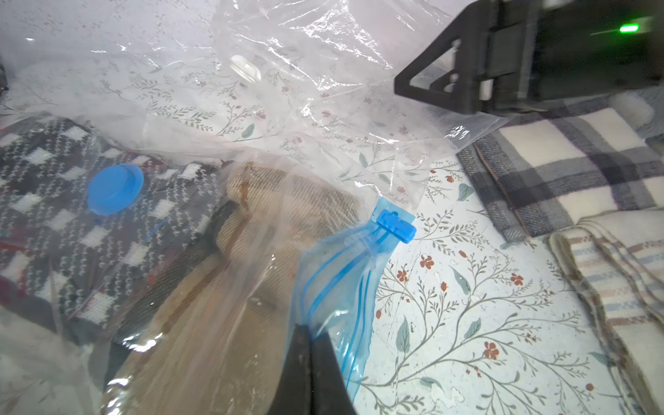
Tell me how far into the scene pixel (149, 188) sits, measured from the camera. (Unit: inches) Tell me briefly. Pixel (149, 188) is at a depth of 6.9 in.
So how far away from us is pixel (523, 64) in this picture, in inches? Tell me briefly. From the lens, pixel (523, 64) is about 5.5 in away.
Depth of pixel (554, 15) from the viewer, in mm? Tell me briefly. Along the camera's viewing axis, pixel (554, 15) is 137 mm out.
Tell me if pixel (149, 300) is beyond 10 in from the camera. no
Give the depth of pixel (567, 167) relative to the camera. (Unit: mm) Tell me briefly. The distance from the camera to pixel (567, 167) is 310 mm.
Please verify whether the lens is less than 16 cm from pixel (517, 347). no
